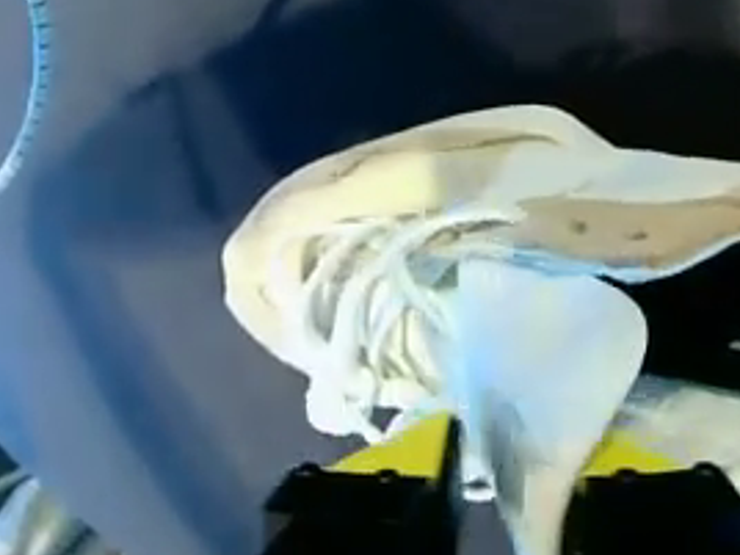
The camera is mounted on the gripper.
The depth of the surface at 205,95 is 0.30 metres.
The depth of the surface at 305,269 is 0.20 metres.
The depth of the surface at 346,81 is 0.25 metres.
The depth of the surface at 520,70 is 0.21 metres.
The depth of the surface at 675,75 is 0.18 metres.
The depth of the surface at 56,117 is 0.39 metres.
